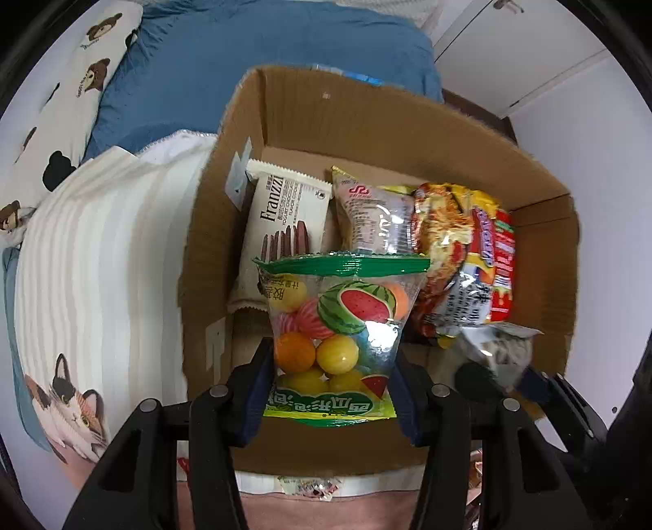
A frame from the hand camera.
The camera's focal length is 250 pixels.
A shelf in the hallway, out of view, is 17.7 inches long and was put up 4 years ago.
Operator: Compared with pixel (451,329), is the white Franzzi wafer pack at (285,220) closer to the camera? Write 1 for yes and 0 for no.
Robot: 1
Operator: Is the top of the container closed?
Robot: No, its top is open.
Operator: What's the z-distance of the open cardboard box at (366,110) from the camera? I need it in m. Leave out the unit.
Robot: 0.146
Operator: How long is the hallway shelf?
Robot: 17.7 inches
Operator: Please report the distance between the lens and pixel (489,312). I need it in m. Leave out the unit.
Robot: 0.204
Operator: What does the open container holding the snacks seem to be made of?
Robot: Corrugated cardboard
Operator: Out of pixel (445,418) and pixel (360,128), which one is the farther away?
Robot: pixel (360,128)
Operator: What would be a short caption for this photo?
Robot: Gripper reaching toward boxed snacks
